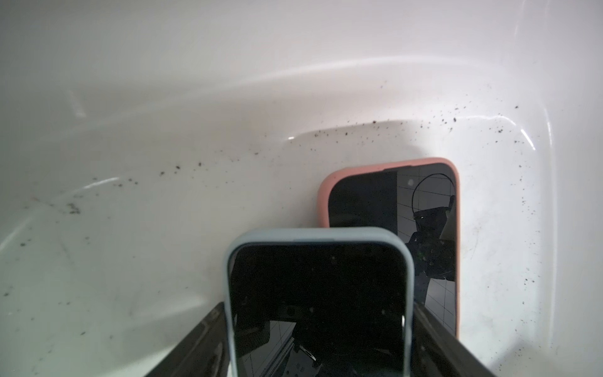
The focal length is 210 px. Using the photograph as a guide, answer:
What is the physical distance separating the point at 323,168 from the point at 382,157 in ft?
0.11

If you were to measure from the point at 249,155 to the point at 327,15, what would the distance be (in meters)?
0.07

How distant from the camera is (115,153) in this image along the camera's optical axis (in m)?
0.07

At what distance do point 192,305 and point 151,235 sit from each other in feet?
0.11

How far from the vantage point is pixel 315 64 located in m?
0.09

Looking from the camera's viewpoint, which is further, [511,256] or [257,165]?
[511,256]

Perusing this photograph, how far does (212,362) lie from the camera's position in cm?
7.2

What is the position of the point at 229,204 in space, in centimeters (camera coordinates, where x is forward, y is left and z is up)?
(9.1, 3.5, -0.6)

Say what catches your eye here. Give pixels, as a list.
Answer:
- phone [318, 293]

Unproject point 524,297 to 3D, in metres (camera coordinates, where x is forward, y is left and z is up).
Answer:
(0.182, -0.184, -0.088)

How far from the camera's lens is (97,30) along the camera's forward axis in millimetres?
69

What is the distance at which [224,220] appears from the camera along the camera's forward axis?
91 mm

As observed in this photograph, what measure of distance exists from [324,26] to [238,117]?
0.175 ft

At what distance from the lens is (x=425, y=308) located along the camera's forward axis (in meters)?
0.08

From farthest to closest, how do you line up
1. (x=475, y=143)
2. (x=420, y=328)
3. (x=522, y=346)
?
(x=522, y=346) > (x=475, y=143) > (x=420, y=328)

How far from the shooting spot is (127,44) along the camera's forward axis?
0.237 ft

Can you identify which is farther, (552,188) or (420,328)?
(552,188)

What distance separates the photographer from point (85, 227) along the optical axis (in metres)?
0.07
